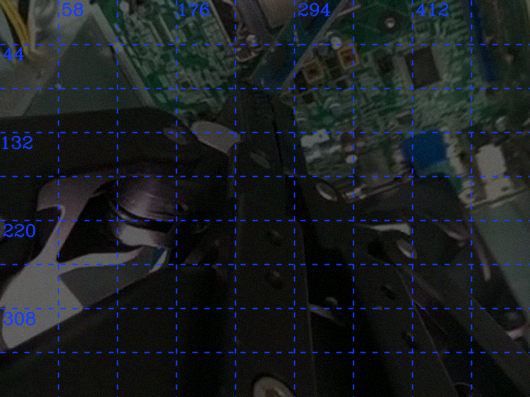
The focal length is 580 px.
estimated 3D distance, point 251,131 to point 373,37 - 162 mm.
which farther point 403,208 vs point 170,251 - Point 403,208.
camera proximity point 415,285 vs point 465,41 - Point 415,285.
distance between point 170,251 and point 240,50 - 182 mm.
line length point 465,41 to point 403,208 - 91 mm.
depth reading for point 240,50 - 279 mm.
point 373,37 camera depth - 283 mm.
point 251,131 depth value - 144 mm.
